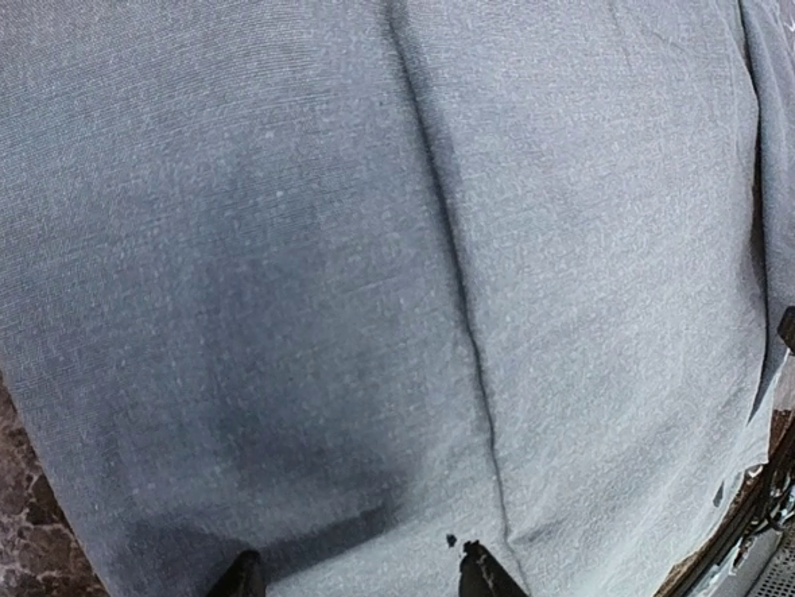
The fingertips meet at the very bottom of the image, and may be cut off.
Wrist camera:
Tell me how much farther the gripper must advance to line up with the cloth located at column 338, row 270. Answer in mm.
21 millimetres

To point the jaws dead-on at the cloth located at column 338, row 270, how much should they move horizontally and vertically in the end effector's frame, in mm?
5 millimetres to the left, then 61 millimetres up

